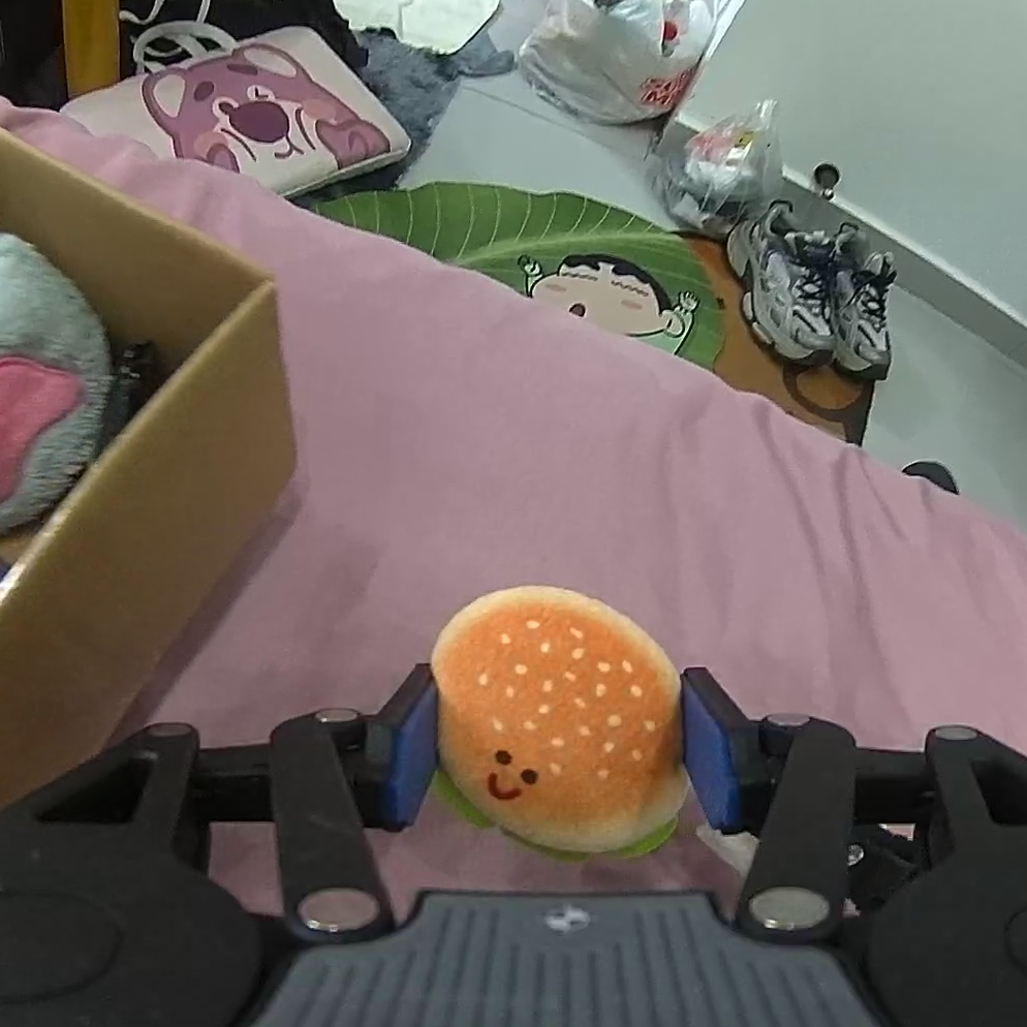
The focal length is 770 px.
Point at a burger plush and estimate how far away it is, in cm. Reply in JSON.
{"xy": [558, 695], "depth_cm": 13.3}
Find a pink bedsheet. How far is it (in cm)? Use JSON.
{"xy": [483, 439], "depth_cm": 26.6}
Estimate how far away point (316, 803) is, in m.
0.08
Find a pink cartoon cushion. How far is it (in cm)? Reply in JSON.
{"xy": [276, 113], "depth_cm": 79.5}
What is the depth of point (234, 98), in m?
0.77
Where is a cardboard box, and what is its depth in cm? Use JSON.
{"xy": [173, 499], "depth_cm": 15.0}
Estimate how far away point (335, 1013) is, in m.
0.05
